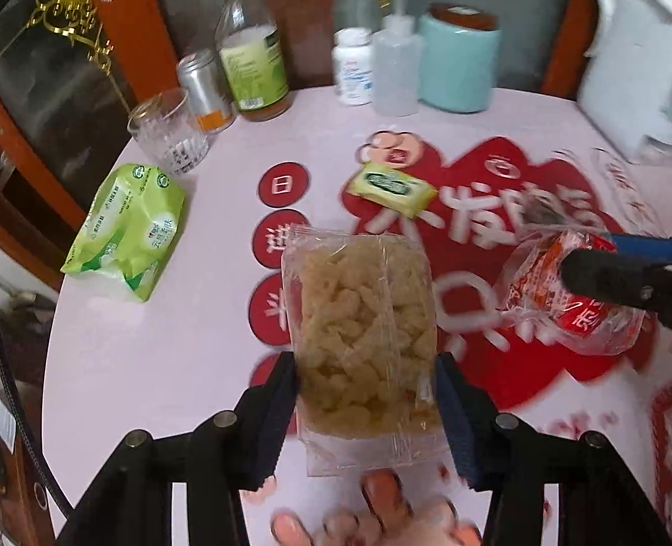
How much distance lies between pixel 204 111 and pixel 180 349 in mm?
294

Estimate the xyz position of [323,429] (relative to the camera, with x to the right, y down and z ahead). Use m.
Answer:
(-0.006, 0.058, 0.107)

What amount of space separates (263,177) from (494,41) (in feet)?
1.030

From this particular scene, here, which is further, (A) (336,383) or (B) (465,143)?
(B) (465,143)

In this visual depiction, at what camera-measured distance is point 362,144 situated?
0.332 m

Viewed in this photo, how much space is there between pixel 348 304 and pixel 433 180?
226 millimetres

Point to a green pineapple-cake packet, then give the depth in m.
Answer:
[392,187], 0.273 m

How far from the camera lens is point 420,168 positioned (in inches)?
12.10

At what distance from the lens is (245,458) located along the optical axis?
6.5cm

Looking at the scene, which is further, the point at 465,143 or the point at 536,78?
the point at 536,78

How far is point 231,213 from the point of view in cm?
30.1

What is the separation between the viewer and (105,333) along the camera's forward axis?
25.3 centimetres

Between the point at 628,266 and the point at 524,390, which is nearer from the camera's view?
the point at 628,266

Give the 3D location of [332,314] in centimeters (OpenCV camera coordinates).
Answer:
(-0.1, 1.6, 12.0)

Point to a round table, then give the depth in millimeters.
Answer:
[169, 369], 232 millimeters

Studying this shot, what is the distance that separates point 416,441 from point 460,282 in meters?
0.164

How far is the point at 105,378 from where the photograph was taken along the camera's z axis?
0.231 meters

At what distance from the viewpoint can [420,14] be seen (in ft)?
0.902

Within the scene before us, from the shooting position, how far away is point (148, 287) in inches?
10.28

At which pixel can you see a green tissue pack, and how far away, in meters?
(125,230), 0.258 meters
